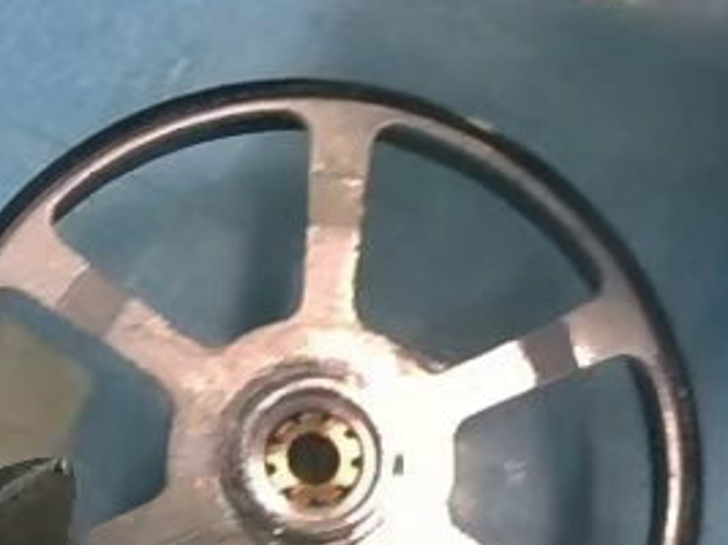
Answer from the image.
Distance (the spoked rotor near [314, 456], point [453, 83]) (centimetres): 6.4
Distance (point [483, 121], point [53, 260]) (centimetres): 6.4
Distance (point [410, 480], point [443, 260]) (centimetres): 4.1
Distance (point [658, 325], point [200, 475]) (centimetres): 5.3
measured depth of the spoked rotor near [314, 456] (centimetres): 11.2
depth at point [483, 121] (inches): 6.0
